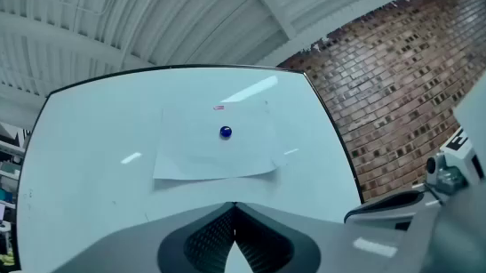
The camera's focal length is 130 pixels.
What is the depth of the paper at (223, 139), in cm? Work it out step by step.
Real span ≈ 30.0 cm
Edges: (160, 142), (277, 138)
Span in the image = √((277 − 160)² + (142 − 138)²) = 117 px
Depth = focal length × real span / span in the image = 130 × 30.0 / 117 = 33.3 cm
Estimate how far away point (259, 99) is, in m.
0.412
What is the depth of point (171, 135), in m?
0.312
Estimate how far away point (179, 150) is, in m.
0.298
